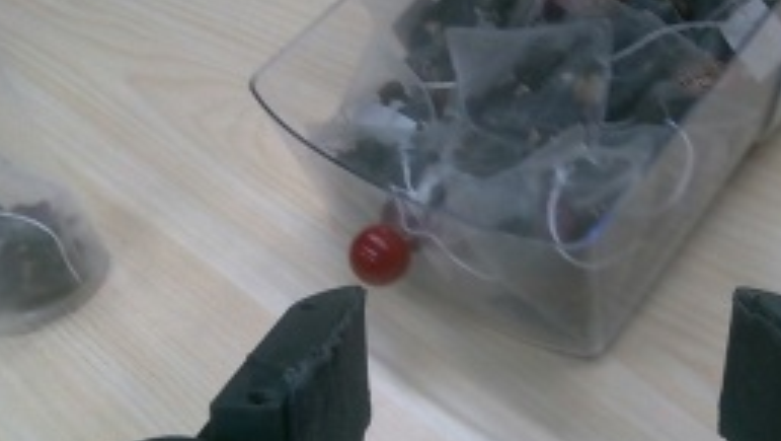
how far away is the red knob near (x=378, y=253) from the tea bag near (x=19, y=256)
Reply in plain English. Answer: Taking depth into account, the tea bag and the red knob are 12 cm apart.
